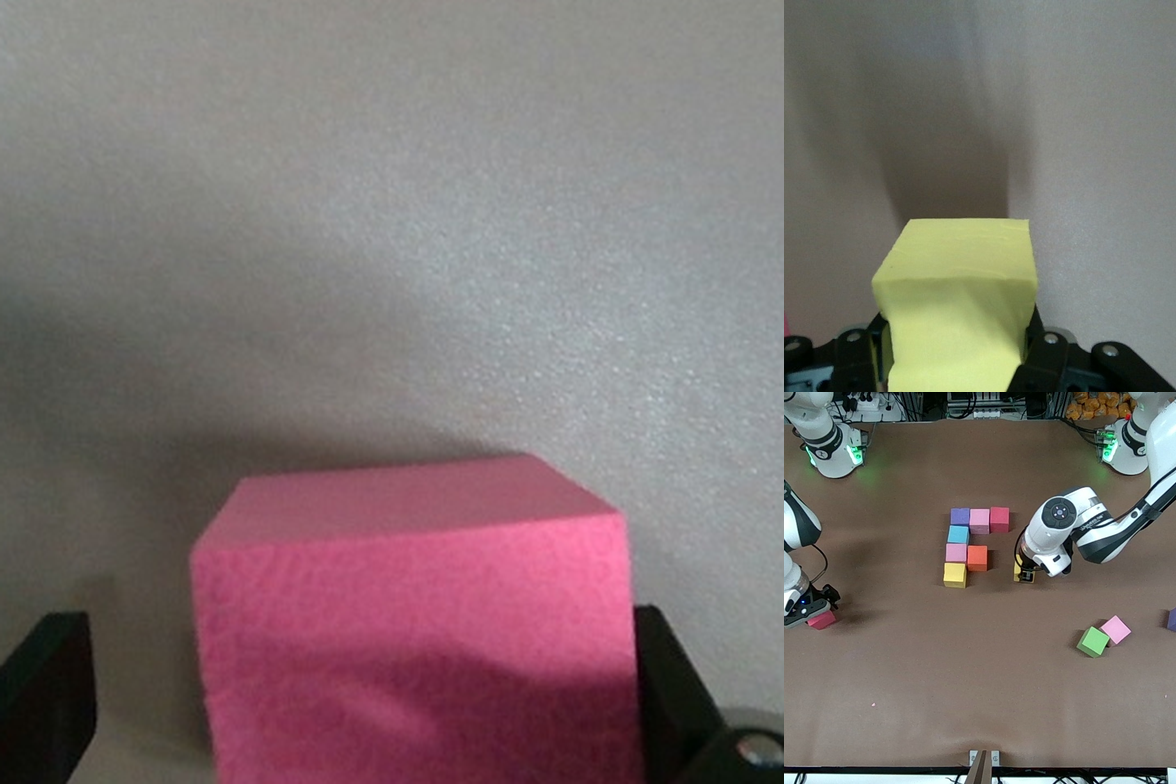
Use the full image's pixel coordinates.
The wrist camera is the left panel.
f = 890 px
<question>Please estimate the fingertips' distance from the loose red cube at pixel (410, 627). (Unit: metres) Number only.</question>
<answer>0.050</answer>
